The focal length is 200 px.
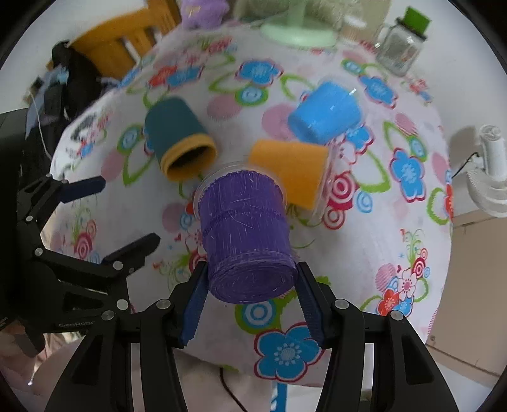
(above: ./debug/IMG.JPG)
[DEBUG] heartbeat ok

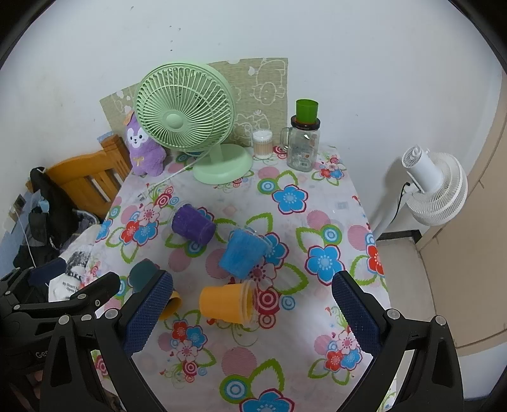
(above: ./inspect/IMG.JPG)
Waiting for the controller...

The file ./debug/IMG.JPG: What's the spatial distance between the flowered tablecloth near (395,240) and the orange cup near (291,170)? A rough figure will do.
17 centimeters
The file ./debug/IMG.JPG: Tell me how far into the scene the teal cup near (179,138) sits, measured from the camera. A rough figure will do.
18 centimeters
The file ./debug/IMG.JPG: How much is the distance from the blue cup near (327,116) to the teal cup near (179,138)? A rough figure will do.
16 centimeters
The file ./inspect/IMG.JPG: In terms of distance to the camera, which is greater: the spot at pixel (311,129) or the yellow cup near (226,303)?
the spot at pixel (311,129)
